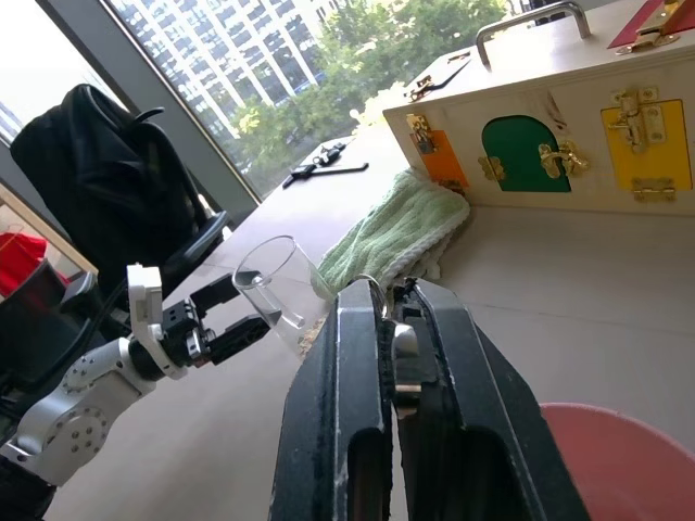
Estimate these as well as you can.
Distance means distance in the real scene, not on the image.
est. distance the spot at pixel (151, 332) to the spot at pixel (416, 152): 309 millimetres
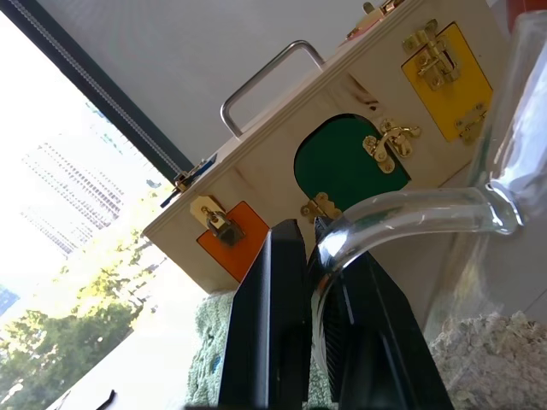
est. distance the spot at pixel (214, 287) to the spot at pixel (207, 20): 429 millimetres
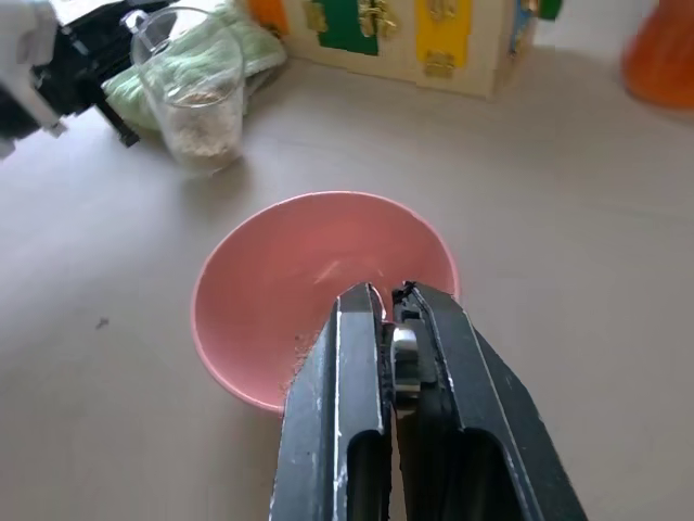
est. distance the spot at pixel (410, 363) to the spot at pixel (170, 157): 347 millimetres
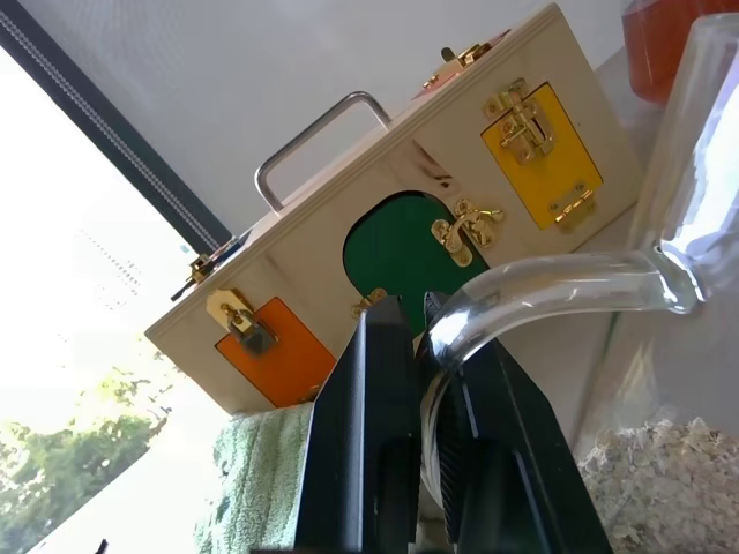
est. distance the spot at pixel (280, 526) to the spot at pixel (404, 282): 131 millimetres
